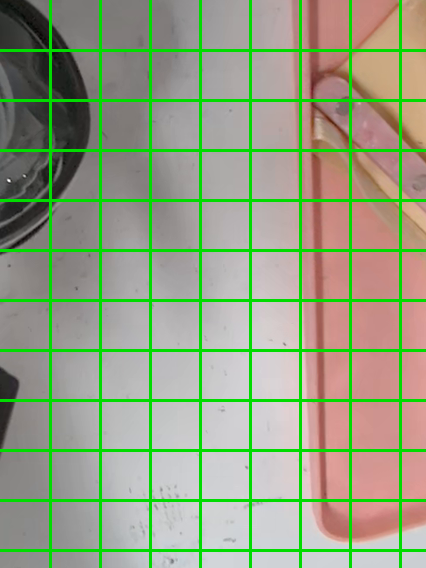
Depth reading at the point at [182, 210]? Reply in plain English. The depth at the point at [182, 210] is 22.5 centimetres.
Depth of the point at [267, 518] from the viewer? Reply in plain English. The camera sees the point at [267, 518] at a depth of 36.1 centimetres.
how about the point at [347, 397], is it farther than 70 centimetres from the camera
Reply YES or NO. NO.
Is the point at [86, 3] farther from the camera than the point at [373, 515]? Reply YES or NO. NO.
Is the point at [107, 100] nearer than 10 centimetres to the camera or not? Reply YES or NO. NO.
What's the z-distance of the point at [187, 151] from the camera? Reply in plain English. The camera sees the point at [187, 151] at a depth of 21.1 centimetres.
